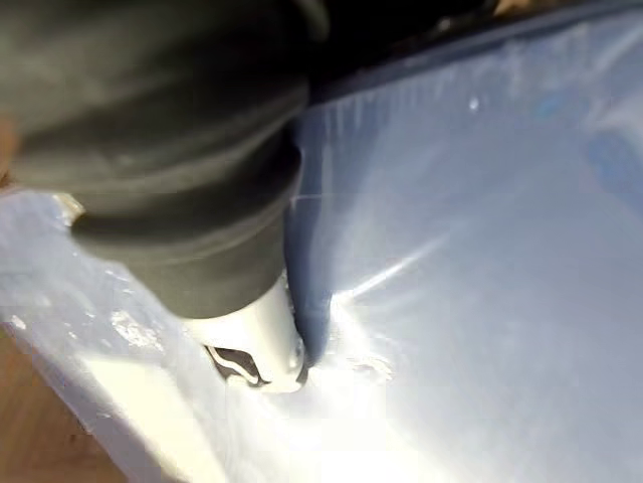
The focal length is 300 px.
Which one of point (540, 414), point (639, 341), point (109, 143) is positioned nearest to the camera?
point (109, 143)

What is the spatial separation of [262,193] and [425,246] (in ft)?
0.145

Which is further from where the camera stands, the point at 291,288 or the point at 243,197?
the point at 291,288

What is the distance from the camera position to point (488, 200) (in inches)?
2.82

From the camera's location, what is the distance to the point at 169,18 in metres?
0.041

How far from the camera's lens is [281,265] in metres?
0.081

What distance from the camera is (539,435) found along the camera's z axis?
0.100 m

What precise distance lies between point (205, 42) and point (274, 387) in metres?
0.101

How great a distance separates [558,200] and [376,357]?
6.9 cm

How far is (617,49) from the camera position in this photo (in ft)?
0.176

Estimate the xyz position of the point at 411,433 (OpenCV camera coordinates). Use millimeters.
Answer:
(41, 75, 127)

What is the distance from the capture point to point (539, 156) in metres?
0.066

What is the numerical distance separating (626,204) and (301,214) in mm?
72

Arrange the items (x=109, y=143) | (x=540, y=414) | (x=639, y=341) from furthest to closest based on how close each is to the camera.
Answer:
(x=540, y=414) → (x=639, y=341) → (x=109, y=143)

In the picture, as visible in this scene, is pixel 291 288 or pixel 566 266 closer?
pixel 566 266

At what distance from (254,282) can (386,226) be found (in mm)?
37

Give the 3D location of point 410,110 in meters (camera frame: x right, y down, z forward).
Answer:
(0.023, -0.034, 0.073)

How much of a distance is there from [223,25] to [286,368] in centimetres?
9.3

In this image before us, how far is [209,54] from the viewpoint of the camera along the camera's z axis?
0.048 metres

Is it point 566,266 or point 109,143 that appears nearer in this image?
point 109,143

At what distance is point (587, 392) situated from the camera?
8.4cm

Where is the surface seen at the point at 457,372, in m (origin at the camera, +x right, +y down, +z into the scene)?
(0.046, 0.038, 0.097)

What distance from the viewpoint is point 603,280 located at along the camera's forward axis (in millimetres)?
71
